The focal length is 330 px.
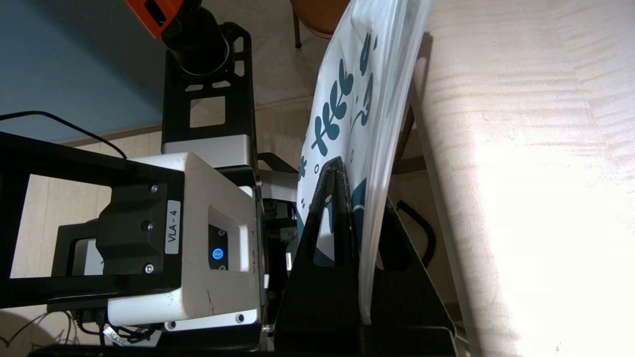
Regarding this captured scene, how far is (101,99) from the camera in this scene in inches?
43.16

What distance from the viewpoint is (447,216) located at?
12.23 inches

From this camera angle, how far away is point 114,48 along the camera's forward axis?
0.91 m

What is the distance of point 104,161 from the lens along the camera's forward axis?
0.22 metres

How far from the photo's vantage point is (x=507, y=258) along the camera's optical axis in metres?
0.27

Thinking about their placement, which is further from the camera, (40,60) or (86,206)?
(86,206)

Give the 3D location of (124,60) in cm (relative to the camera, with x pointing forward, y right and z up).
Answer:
(95.6, -57.2, 35.2)

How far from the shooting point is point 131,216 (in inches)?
9.49

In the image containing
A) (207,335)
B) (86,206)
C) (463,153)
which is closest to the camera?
(463,153)

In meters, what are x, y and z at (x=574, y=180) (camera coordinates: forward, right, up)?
(0.272, 0.219, -0.001)

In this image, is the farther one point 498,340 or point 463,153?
point 463,153

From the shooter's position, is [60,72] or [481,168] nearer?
[481,168]

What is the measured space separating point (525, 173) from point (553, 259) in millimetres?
74

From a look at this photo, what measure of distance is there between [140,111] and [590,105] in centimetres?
130.4

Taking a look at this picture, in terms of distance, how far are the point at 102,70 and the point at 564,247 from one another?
1172 millimetres

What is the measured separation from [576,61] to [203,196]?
37.4cm

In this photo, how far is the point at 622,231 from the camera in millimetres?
256

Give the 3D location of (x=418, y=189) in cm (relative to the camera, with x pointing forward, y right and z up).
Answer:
(107.9, 33.7, -3.6)

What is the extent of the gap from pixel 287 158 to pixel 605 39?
0.99 metres

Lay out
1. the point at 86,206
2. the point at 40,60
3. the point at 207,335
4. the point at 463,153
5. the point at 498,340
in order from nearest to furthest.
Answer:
1. the point at 498,340
2. the point at 463,153
3. the point at 207,335
4. the point at 40,60
5. the point at 86,206

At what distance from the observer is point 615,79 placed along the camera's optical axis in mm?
291

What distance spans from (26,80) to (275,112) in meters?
0.77

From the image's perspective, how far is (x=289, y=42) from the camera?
1.38 metres
